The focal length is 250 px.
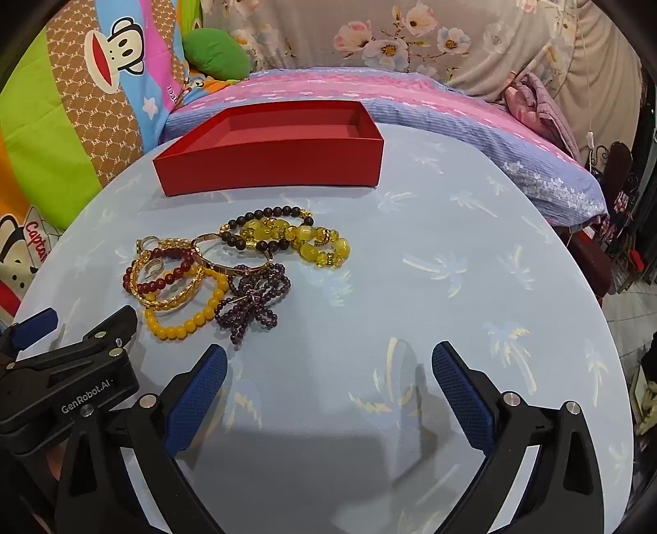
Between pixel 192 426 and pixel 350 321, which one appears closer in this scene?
pixel 192 426

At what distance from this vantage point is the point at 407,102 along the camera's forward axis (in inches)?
18.58

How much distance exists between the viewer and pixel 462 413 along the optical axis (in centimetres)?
7.6

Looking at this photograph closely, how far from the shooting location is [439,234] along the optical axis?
0.197 meters

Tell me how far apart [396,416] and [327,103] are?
44.5 centimetres

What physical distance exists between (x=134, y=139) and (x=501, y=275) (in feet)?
2.002

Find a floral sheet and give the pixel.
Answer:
(410, 36)

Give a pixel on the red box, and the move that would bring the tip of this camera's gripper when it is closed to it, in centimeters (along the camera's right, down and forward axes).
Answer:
(279, 164), offset (-4.8, -14.2, 9.2)

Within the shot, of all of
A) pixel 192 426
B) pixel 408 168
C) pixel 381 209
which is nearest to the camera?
pixel 192 426

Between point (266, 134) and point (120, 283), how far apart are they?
1.056ft

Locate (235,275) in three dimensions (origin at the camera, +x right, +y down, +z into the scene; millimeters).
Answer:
(-63, -1, 162)

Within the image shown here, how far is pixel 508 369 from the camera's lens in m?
0.119

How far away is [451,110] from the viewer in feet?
1.605

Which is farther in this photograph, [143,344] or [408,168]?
[408,168]

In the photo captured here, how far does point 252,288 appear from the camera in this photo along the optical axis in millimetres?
150

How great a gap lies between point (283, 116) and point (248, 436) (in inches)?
17.85

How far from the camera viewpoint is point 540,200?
1.421ft

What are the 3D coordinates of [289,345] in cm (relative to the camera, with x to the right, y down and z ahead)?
(-2.2, 3.8, 13.5)

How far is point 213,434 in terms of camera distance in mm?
100
